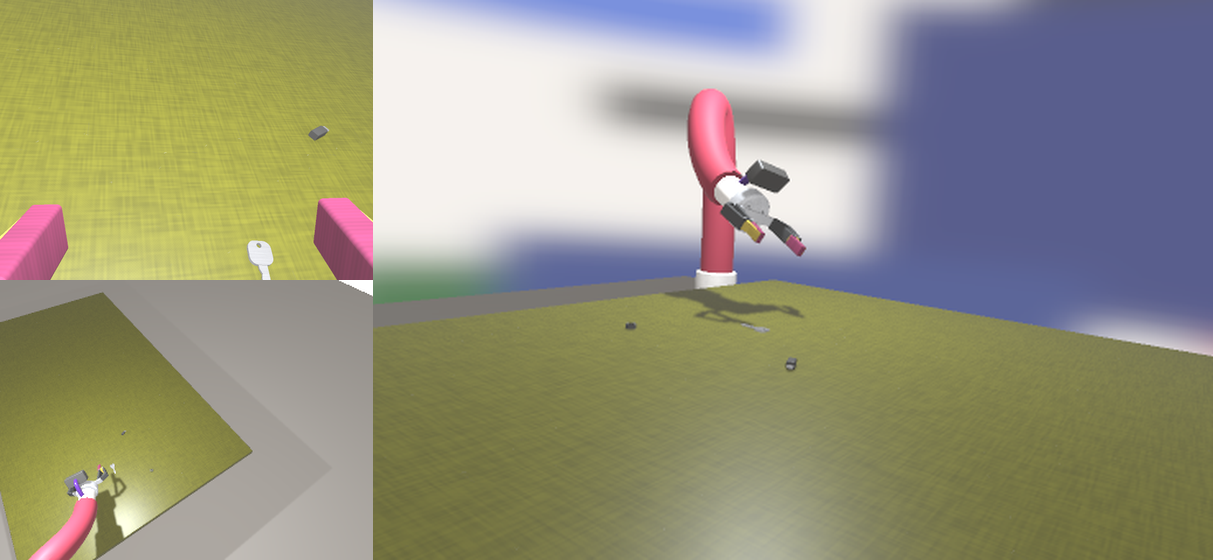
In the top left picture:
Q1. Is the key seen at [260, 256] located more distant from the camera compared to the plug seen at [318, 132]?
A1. no

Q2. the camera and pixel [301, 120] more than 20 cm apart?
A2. yes

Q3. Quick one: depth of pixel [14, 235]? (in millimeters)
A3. 89

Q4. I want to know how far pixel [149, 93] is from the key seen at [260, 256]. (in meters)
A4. 0.206

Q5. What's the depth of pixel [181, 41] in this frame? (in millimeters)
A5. 450

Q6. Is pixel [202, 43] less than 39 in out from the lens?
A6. yes

